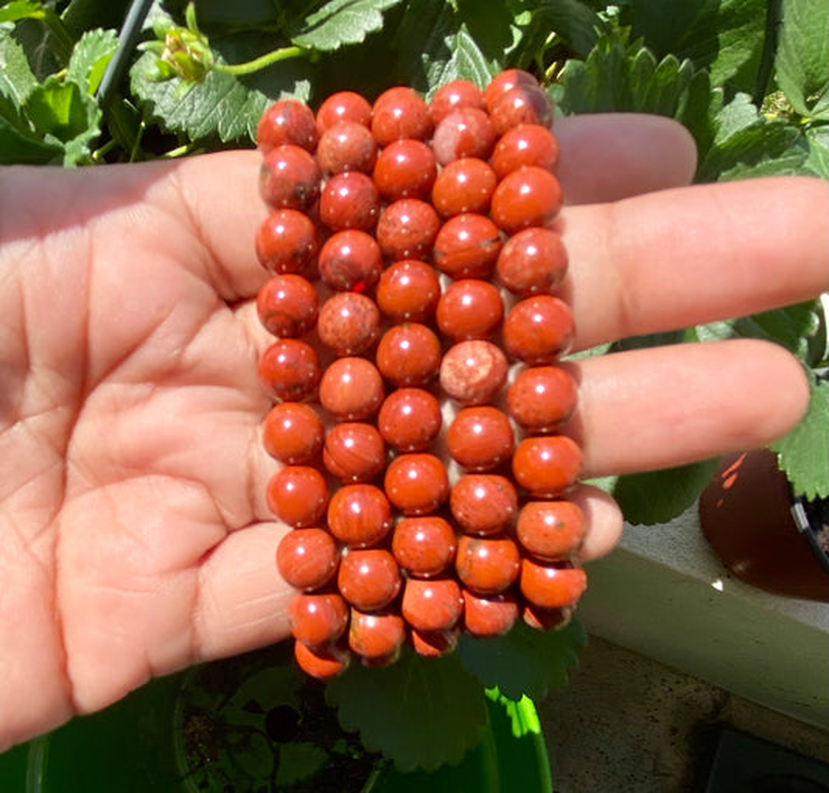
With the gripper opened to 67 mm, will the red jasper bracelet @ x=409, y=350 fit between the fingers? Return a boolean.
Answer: True
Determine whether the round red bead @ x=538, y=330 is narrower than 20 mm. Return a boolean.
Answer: True
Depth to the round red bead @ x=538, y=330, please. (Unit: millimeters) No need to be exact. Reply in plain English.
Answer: In camera coordinates, the round red bead @ x=538, y=330 has a depth of 208 mm.
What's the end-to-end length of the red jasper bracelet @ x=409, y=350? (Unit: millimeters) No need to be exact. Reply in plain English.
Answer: In the real world, the longest dimension of the red jasper bracelet @ x=409, y=350 is about 78 mm.
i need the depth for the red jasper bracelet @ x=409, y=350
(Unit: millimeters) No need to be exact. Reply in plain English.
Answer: The depth at the red jasper bracelet @ x=409, y=350 is 212 mm.
